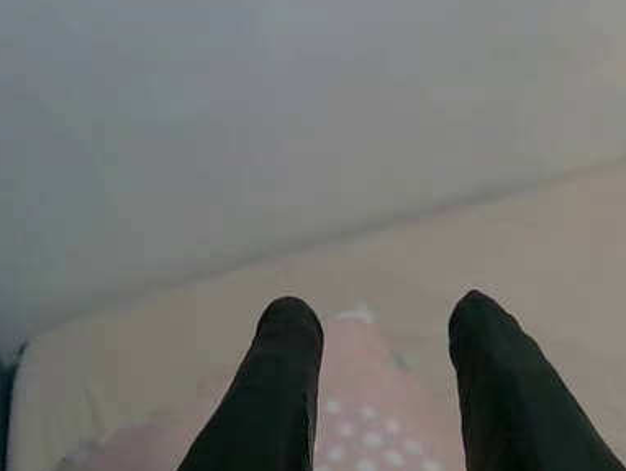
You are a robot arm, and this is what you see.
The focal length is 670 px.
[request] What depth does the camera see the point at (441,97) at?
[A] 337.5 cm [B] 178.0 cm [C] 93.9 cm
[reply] [C] 93.9 cm
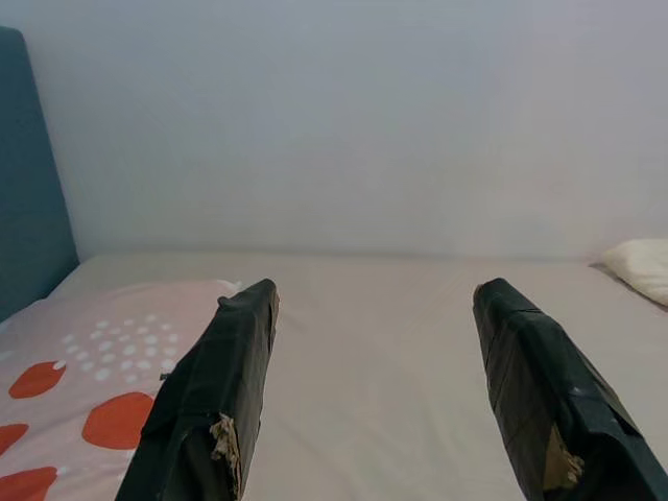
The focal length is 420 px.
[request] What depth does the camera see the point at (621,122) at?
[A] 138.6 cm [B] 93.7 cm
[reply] [B] 93.7 cm
